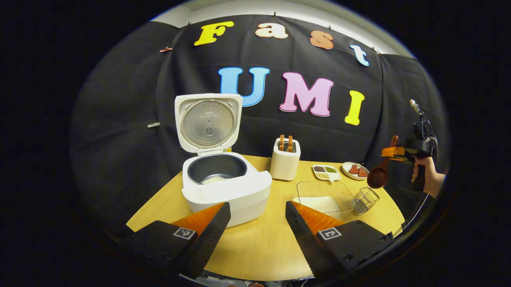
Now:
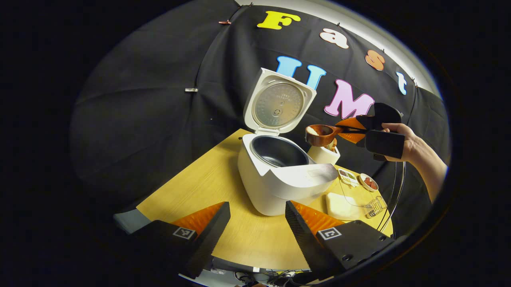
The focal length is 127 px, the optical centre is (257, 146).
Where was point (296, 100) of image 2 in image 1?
[224, 113]
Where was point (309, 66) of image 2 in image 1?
[250, 69]
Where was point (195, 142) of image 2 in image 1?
[172, 170]
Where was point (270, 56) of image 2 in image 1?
[212, 72]
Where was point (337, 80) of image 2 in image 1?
[284, 74]
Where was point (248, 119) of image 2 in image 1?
[185, 145]
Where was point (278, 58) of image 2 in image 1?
[219, 71]
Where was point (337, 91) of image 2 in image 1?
[287, 85]
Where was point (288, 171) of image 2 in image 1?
[198, 191]
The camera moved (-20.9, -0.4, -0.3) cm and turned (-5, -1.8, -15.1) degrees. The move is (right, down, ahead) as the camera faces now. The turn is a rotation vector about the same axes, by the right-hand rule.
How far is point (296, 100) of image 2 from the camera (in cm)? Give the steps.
Same point in image 1: (224, 113)
Lens distortion: too large to triangulate
Depth ≈ 43.0 cm
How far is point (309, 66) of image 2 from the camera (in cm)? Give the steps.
Same point in image 1: (250, 69)
Lens distortion: too large to triangulate
Depth ≈ 61.4 cm
